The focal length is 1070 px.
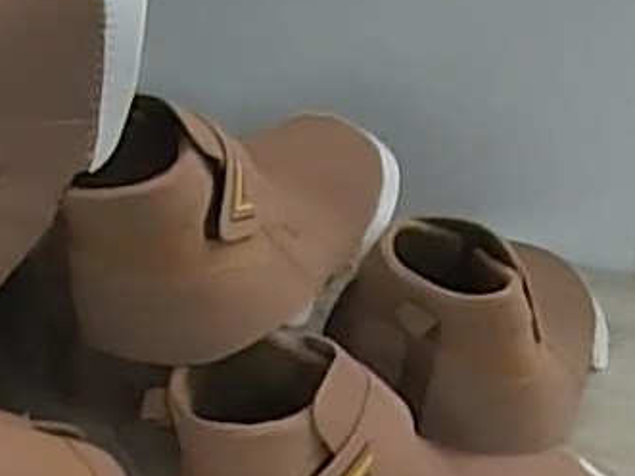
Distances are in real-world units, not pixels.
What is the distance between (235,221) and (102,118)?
9.8cm

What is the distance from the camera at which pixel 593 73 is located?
89.0cm

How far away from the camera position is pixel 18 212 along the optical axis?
20.02 inches

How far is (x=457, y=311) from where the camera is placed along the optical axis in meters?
0.611

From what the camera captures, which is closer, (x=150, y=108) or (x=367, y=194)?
(x=150, y=108)

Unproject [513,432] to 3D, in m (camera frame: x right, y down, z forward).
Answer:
(0.117, 0.116, 0.659)

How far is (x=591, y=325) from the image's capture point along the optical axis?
802 mm

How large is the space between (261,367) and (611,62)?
1.467ft

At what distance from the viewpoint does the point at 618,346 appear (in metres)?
0.815

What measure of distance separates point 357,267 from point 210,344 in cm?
13.9

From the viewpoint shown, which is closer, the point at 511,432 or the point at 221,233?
the point at 221,233

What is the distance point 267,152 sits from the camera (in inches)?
26.85

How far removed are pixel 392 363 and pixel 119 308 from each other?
0.172m

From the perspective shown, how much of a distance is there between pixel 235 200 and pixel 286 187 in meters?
0.079

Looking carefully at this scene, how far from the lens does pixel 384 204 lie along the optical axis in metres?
0.700

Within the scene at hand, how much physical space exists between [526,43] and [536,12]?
0.038 metres

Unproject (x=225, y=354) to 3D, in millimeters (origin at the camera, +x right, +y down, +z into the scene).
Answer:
(-49, 61, 572)

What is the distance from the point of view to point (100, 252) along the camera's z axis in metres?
0.537

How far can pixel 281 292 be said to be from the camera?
598mm

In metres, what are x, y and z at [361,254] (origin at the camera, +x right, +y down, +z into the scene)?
(0.028, 0.010, 0.681)
